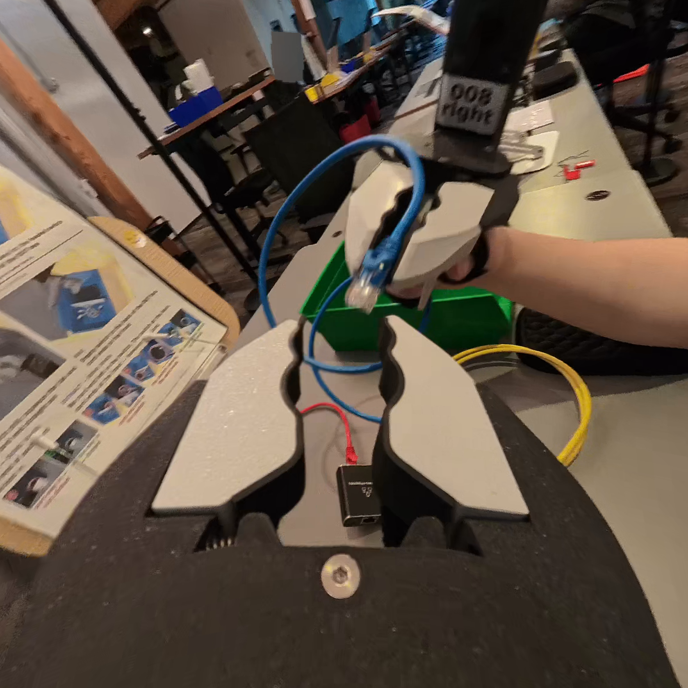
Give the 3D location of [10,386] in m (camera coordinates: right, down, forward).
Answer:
(-0.318, 0.041, 0.317)

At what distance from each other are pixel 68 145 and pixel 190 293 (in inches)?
111.37

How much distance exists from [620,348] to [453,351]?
0.18 metres

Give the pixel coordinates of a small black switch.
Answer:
(358, 494)

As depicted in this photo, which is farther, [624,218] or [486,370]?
[624,218]

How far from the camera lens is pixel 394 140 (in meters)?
0.19

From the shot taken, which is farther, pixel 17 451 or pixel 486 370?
pixel 486 370

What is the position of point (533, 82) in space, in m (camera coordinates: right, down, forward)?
(0.647, -0.893, 1.126)

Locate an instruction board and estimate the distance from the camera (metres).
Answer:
[58, 355], 0.347 metres

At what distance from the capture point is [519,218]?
63.4 cm

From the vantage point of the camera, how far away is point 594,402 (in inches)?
13.67

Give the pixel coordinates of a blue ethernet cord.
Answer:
(280, 213)

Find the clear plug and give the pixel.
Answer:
[363,291]

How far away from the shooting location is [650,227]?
483mm

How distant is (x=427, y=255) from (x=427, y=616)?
12.9 cm

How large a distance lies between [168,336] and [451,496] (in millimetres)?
439

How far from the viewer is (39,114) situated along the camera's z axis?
7.154 feet

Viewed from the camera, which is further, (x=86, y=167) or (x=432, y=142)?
(x=86, y=167)

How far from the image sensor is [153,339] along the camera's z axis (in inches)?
16.26

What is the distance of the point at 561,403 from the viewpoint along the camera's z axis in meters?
0.36

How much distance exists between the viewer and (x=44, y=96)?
2.21m

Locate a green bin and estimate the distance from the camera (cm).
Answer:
(441, 321), 43.1 cm

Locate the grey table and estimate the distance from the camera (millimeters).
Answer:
(654, 440), 302 millimeters
